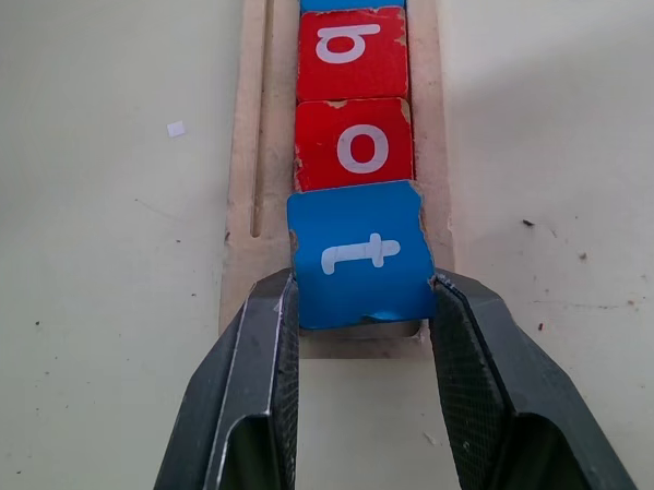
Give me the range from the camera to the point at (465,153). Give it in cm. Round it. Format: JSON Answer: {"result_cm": 12}
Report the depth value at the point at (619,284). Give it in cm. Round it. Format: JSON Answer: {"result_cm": 11}
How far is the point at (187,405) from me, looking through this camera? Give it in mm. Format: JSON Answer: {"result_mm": 61}
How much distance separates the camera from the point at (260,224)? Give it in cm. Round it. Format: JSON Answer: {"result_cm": 12}
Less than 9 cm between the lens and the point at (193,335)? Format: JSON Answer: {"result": false}
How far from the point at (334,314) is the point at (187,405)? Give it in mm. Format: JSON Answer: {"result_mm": 40}
